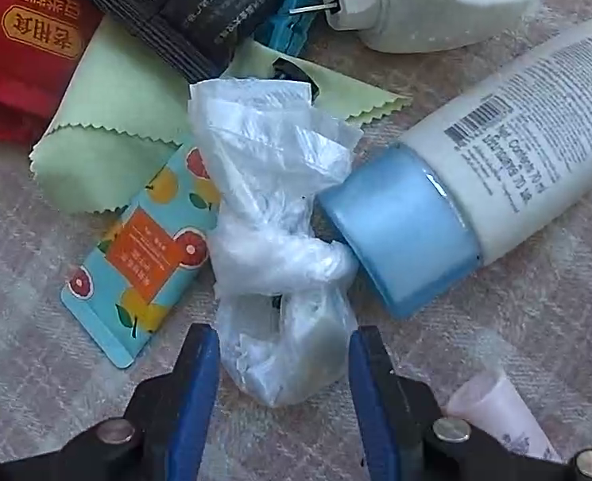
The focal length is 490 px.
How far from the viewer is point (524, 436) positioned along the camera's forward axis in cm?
11.9

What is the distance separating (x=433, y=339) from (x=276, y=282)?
0.182 ft

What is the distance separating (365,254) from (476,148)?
0.042 metres

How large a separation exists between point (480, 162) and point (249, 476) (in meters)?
0.116

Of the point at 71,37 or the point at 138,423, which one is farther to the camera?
the point at 71,37

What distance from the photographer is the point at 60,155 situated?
14.4 centimetres

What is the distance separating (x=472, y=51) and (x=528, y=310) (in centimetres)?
9.1

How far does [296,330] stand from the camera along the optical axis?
4.87 inches

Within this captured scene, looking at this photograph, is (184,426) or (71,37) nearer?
(184,426)

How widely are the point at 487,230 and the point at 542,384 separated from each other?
0.057m

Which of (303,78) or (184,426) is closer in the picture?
(184,426)

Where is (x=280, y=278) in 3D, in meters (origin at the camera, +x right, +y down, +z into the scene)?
(-0.004, 0.009, 0.120)

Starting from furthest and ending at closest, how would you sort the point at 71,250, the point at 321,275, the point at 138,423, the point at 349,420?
the point at 71,250
the point at 349,420
the point at 321,275
the point at 138,423

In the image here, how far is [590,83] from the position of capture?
126 millimetres

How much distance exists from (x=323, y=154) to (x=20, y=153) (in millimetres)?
127

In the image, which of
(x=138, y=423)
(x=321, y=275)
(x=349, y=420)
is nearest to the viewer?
(x=138, y=423)

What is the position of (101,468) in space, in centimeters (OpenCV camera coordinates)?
(-3.1, 3.7, 6.9)

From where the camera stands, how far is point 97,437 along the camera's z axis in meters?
0.076

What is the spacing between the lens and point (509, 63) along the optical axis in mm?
140

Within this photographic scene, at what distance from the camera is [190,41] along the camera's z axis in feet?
0.435

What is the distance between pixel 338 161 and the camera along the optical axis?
0.129m

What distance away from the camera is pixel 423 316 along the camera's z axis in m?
0.145

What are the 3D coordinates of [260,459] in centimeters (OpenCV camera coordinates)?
(-1.1, 6.9, 14.3)
